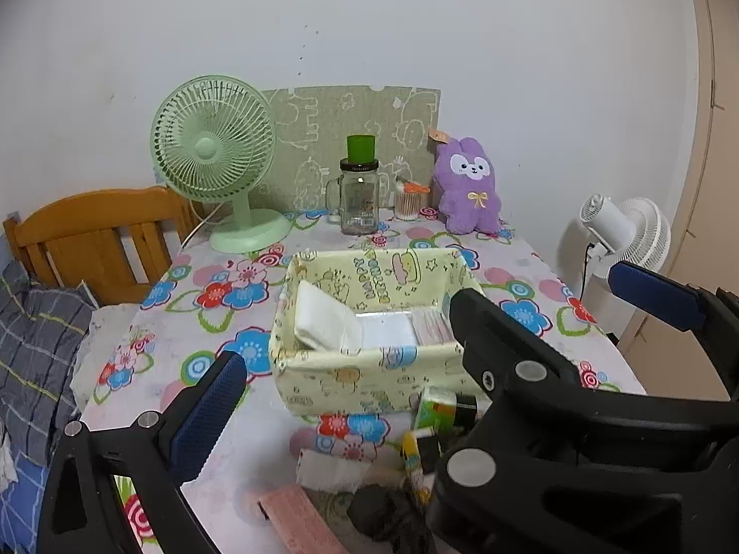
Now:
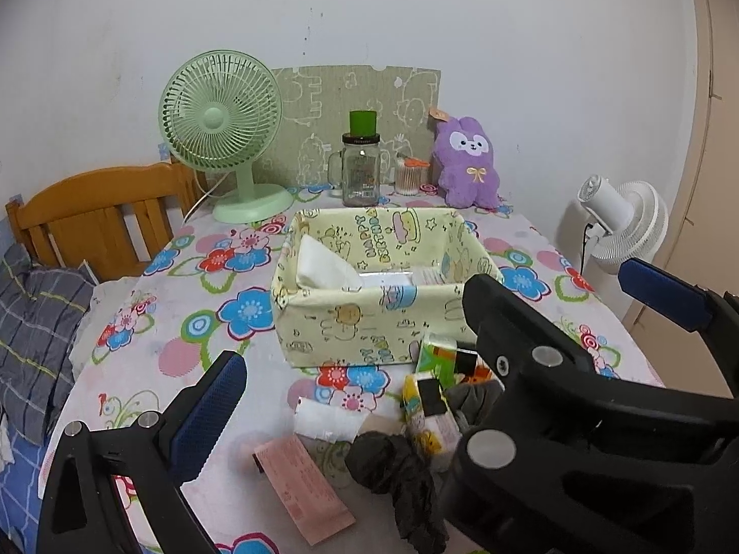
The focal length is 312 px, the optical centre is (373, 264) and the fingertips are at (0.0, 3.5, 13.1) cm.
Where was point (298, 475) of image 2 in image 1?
[302, 523]
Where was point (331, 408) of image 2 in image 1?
[333, 458]
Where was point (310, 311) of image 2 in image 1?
[309, 372]
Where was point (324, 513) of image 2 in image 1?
out of view
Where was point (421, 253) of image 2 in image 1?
[421, 293]
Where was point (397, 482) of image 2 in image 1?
[396, 535]
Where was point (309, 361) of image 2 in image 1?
[309, 412]
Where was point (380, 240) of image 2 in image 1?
[379, 282]
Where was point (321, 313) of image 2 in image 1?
[320, 374]
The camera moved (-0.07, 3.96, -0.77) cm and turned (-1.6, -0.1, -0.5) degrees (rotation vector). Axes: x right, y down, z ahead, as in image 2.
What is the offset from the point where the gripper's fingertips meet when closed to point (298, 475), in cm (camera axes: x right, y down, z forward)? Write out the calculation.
Same point in image 1: (302, 523)
Lens distortion: too large to triangulate
Estimated depth ≈ 18.9 cm
Right of the camera ≈ -5.6 cm
Down from the camera ≈ 15.7 cm
Offset = (right, down, depth) - fingertips = (-5.6, 15.7, 18.9) - (0.0, 3.5, 13.1) = (-5.6, 12.2, 5.8) cm
Between the fingers? no
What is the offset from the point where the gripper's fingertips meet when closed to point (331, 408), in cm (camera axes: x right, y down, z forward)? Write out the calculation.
Same point in image 1: (333, 458)
Lens distortion: too large to triangulate
Estimated depth ≈ 23.6 cm
Right of the camera ≈ -3.4 cm
Down from the camera ≈ 11.8 cm
Offset = (right, down, depth) - fingertips = (-3.4, 11.8, 23.6) - (0.0, 3.5, 13.1) = (-3.4, 8.3, 10.5) cm
Between the fingers? no
